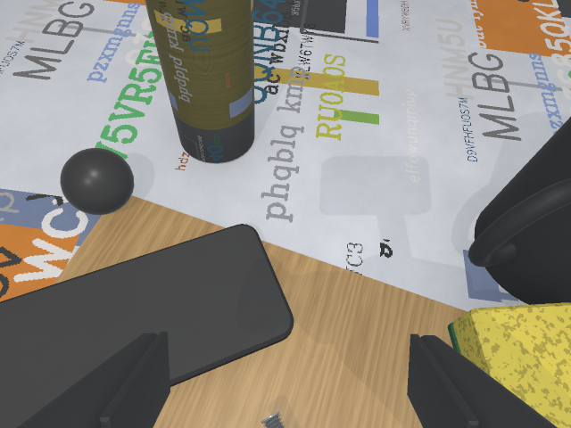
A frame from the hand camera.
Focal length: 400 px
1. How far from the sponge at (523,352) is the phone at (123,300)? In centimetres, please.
20.2 centimetres.
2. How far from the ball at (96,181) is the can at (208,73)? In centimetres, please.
8.5 centimetres.
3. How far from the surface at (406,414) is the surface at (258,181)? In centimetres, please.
16.2 centimetres.
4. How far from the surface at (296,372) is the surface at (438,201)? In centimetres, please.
14.8 centimetres.
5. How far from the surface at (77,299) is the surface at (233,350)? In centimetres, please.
8.8 centimetres.
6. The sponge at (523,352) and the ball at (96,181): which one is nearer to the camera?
The sponge.
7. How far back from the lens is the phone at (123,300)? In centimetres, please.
21.2 centimetres.
